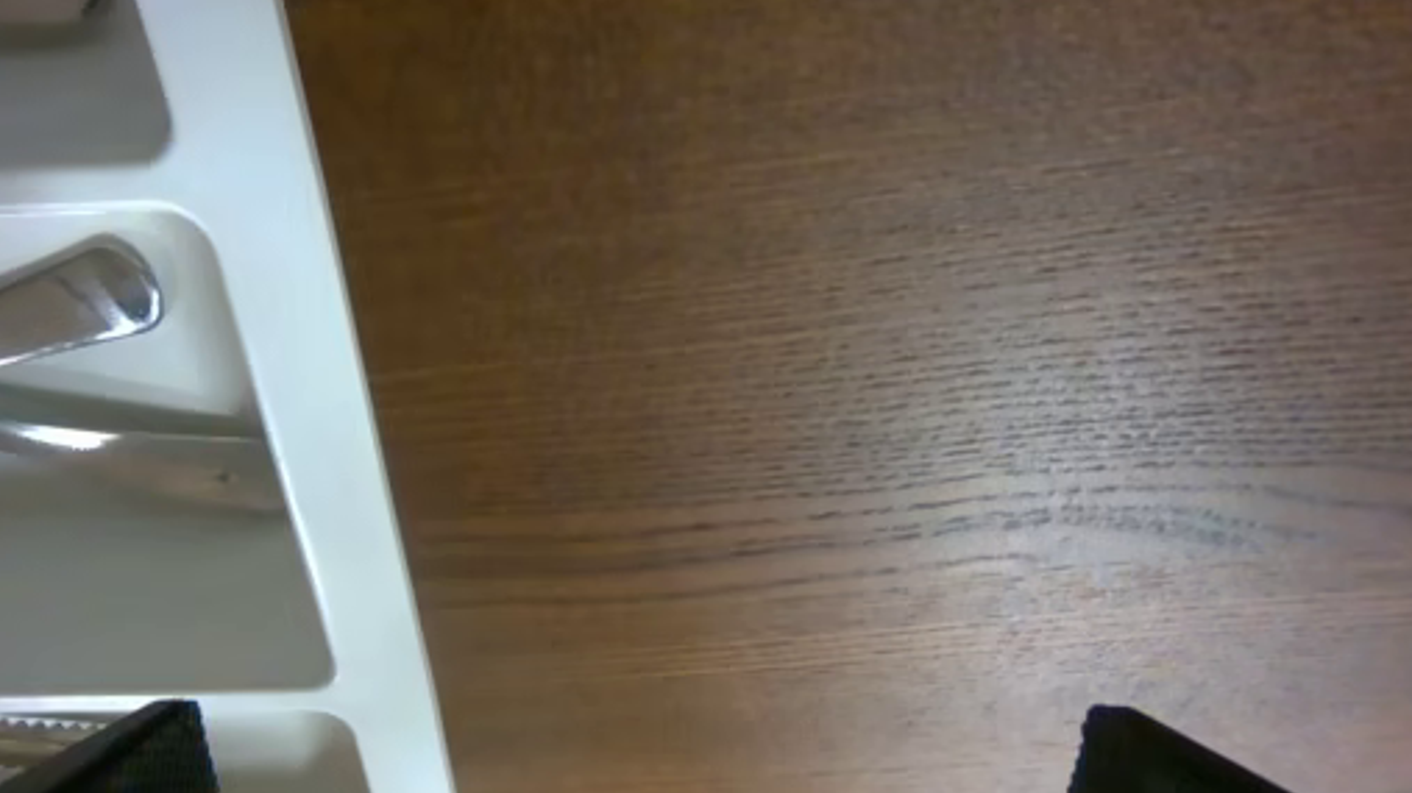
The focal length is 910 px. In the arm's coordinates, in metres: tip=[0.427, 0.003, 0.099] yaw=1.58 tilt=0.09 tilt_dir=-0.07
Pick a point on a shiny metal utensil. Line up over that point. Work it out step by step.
Shiny metal utensil: at (87, 299)
Where the gripper would land: (639, 328)
Gap right in the image: about -0.113 m
Gap up in the image: about 0.008 m
Image right, in the arm's axes = (cos(yaw), sin(yaw)) = (cos(1.58), sin(1.58)) = (-0.009, 1.000)
Image up, in the arm's axes = (-sin(yaw), cos(yaw)) = (-1.000, -0.009)
Move = gap right * image right + gap up * image up = -0.113 * (-0.009, 1.000) + 0.008 * (-1.000, -0.009) = (-0.007, -0.113) m
Goal = tip + move = (0.427, 0.003) + (-0.007, -0.113) = (0.420, -0.110) m
Length of the move = sqrt((-0.007)^2 + (-0.113)^2) = 0.113 m
Lined up to begin with (within 0.02 m)? 0.113 >= 0.02, so no
